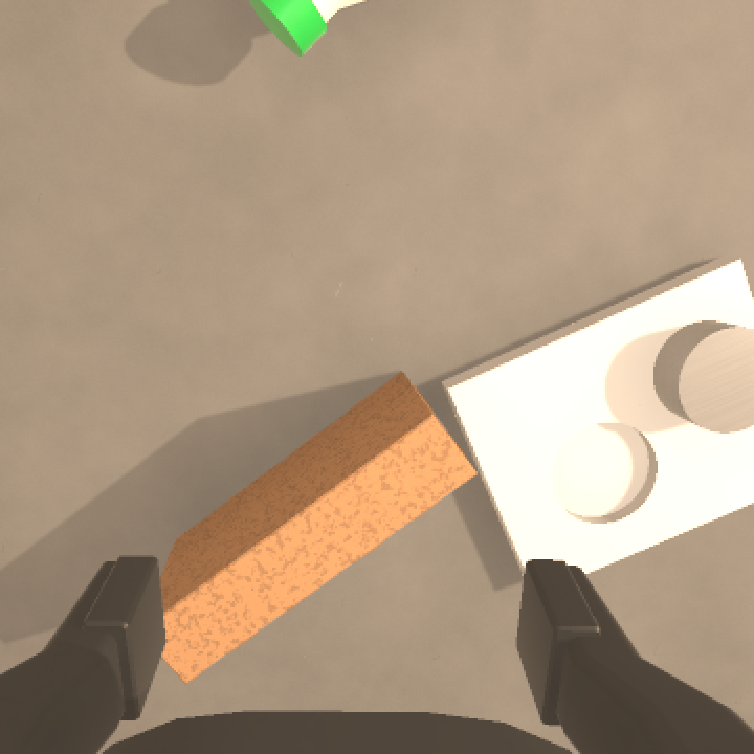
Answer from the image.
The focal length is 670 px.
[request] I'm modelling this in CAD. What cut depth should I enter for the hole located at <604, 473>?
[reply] 0.008 meters
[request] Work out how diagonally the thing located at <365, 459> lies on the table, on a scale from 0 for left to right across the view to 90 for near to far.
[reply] 37°
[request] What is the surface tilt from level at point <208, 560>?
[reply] 90°
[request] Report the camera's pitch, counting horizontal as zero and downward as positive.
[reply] 76°
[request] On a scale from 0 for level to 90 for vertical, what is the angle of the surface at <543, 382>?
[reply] 0°
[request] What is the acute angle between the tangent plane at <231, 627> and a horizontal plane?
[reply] 0°
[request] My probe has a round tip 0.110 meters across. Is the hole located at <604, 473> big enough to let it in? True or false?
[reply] false
